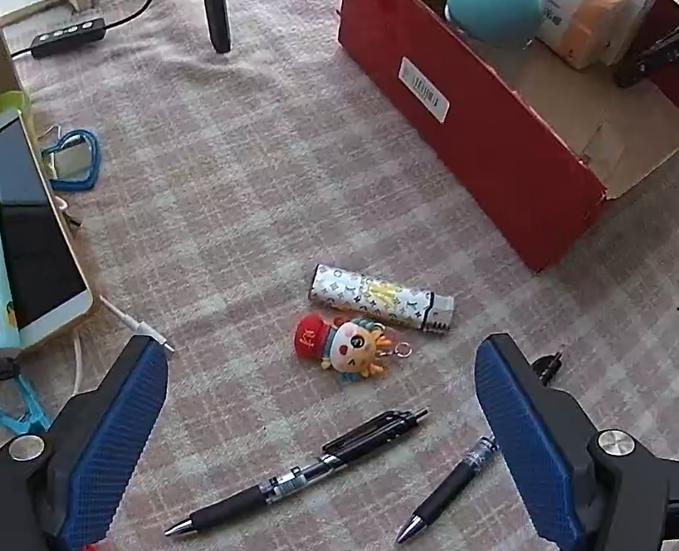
What depth would a depth sensor at the camera report for the pink-and-grey checked cloth @ (x=248, y=157)? Write can't see it for anything that's not in the picture. ~32.8 cm
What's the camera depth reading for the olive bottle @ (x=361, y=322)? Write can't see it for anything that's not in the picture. can't see it
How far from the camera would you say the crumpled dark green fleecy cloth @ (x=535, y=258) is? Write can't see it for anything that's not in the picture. can't see it
Could you check if the surface at (x=382, y=363) is closer to the camera than 20 cm? No
How far away does the surface at (x=24, y=270) sit from the point where this was shot? ~23.9 cm
